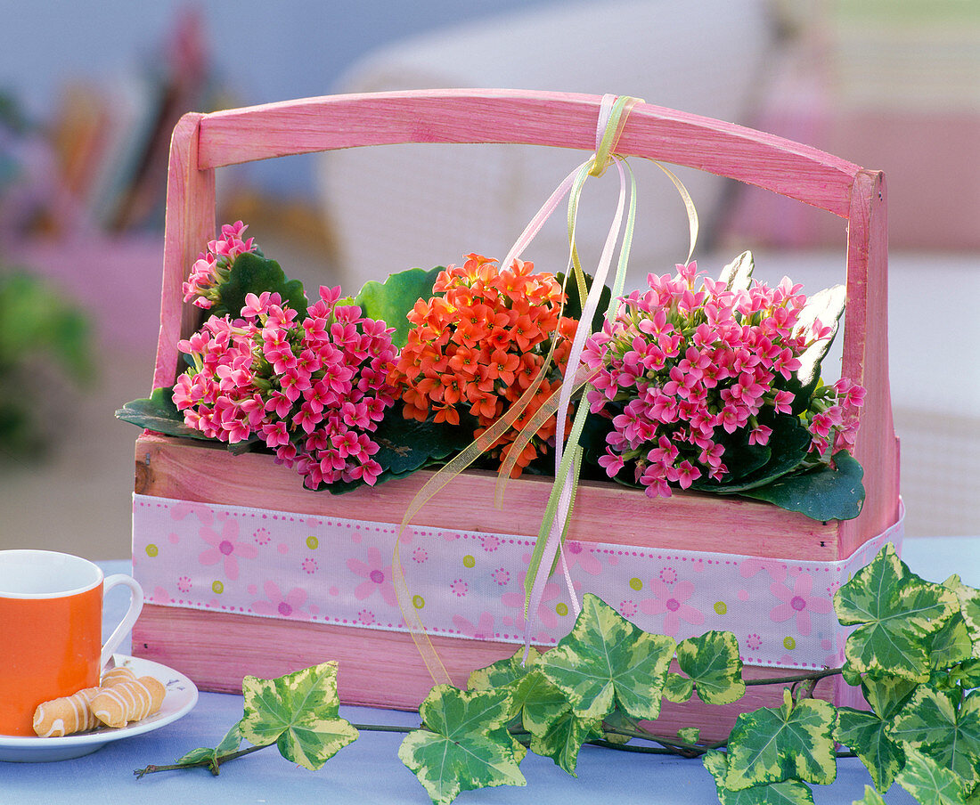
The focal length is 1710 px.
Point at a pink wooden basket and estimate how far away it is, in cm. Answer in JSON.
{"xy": [639, 518], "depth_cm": 71.5}
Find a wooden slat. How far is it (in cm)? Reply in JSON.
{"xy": [479, 509], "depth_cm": 73.3}
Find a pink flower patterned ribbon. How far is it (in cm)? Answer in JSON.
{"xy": [480, 582], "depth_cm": 73.7}
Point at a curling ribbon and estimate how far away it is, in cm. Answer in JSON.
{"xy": [564, 394], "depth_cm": 71.0}
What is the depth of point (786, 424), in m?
0.706
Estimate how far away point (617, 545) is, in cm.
71.9
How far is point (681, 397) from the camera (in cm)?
69.4
